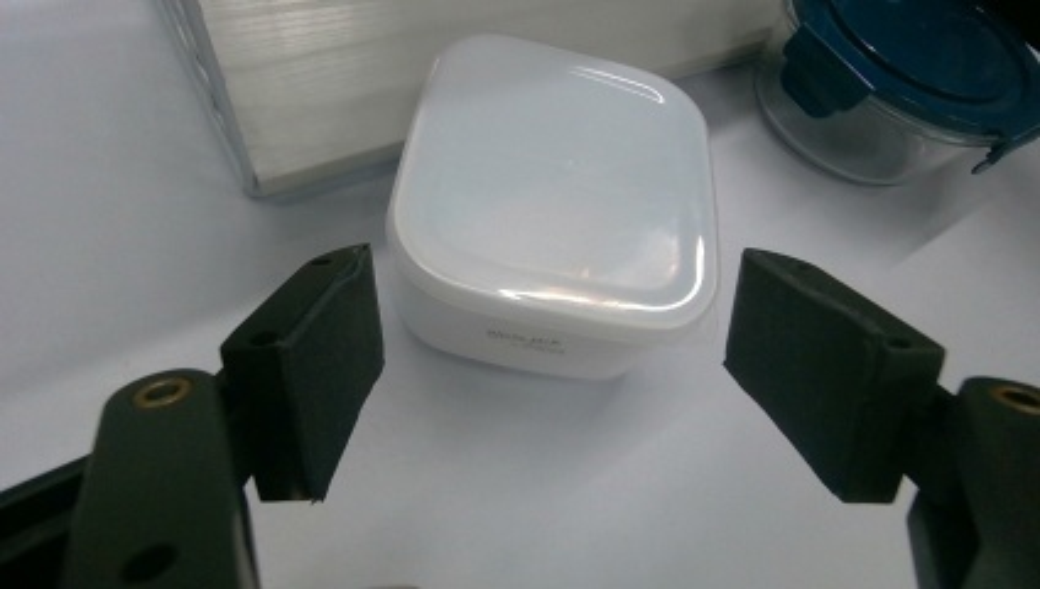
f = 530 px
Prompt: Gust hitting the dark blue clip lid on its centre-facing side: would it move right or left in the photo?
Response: right

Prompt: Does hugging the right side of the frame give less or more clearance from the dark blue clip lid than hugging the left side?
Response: less

